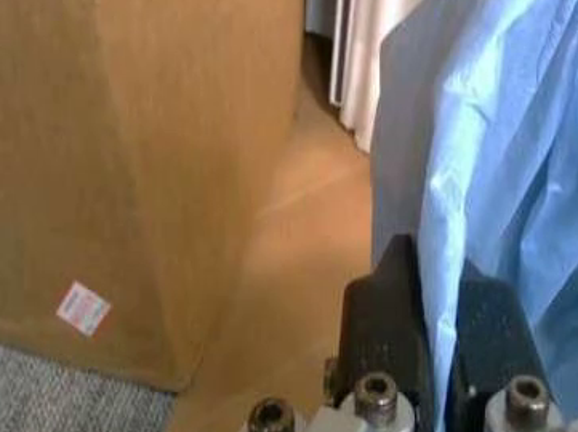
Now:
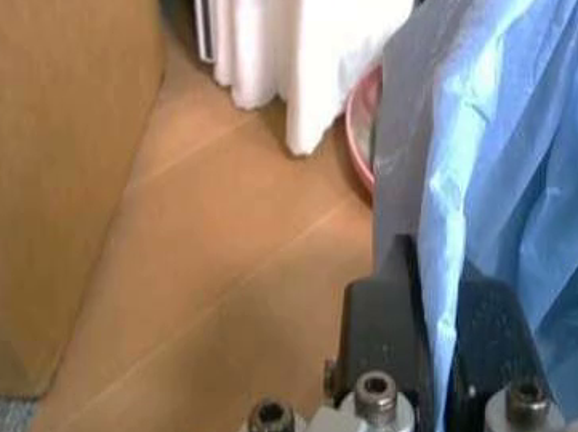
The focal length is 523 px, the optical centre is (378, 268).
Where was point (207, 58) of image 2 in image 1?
[336, 102]
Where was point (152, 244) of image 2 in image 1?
[281, 267]
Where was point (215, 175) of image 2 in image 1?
[338, 211]
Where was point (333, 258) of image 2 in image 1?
hidden
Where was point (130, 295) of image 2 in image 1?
[260, 311]
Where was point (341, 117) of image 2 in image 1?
hidden
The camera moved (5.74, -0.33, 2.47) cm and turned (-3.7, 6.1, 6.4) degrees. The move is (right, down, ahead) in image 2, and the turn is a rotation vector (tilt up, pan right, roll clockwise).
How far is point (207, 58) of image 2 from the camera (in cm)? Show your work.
Match in image 1: (336, 102)
Lens distortion: small, but non-square pixels can throw off triangulation
Depth: about 59.1 cm
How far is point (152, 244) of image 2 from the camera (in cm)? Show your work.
Match in image 1: (281, 267)
Lens distortion: small
Corrected for the turn = (281, 267) rotated by (3.7, -6.1, -6.4) degrees = (221, 247)
Shift in x = 221 - 152 = 69 px
Pixels from centre = 221 - 378 = -157 px
Depth = (focal length * move right - pixels from centre * move ahead) / shift = (523 * 5.74 - (-157) * 2.47) / 69 = (3002.02 - (-387.79)) / 69 = 3389.81 / 69 = 49.1 cm
